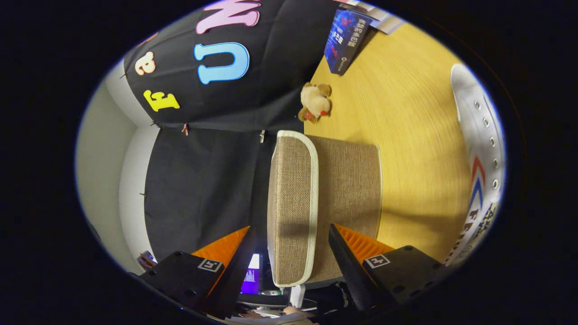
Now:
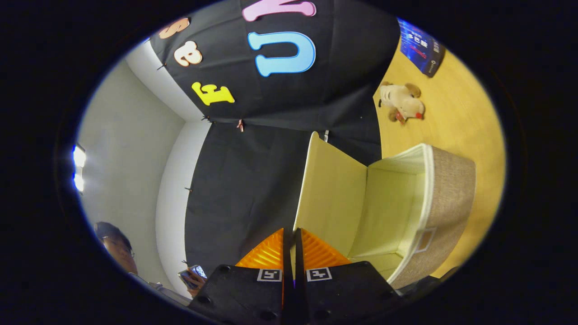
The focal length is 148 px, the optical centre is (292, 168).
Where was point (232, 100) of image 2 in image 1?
[177, 106]
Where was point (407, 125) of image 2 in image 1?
[319, 122]
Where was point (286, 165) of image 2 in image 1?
[225, 165]
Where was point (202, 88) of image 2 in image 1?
[152, 96]
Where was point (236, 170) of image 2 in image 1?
[183, 173]
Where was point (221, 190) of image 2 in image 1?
[172, 192]
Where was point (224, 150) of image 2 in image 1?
[172, 153]
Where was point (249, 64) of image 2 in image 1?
[193, 73]
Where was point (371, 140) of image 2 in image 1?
hidden
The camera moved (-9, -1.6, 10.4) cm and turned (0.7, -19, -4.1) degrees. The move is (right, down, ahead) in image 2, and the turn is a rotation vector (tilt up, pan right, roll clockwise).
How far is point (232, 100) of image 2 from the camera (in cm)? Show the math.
Match in image 1: (177, 106)
Lens distortion: too large to triangulate
Depth ≈ 97.9 cm
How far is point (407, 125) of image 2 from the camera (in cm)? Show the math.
Match in image 1: (319, 122)
Lens distortion: too large to triangulate
Depth ≈ 35.7 cm
